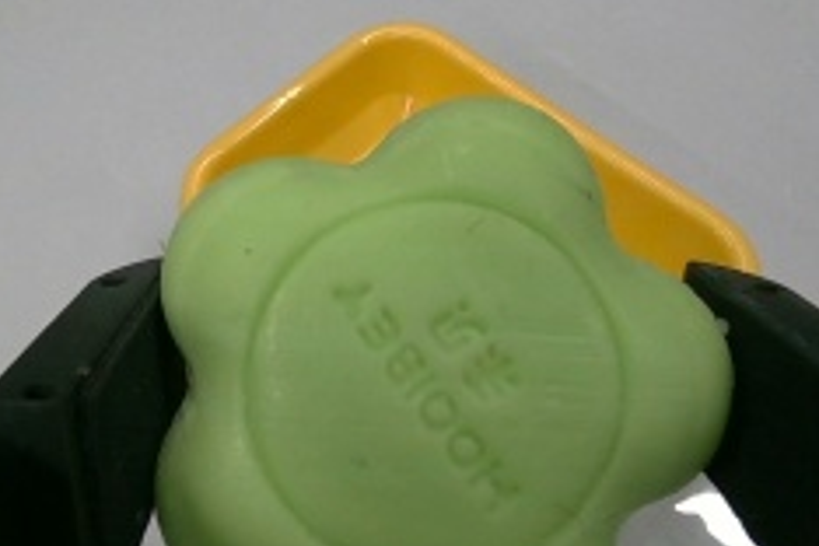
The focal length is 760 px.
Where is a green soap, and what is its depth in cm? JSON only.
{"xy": [460, 372], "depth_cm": 6.9}
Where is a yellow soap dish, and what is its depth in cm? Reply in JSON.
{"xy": [404, 64], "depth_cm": 22.2}
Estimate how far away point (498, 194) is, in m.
0.07
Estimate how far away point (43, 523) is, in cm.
6.7
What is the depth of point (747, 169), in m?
0.23
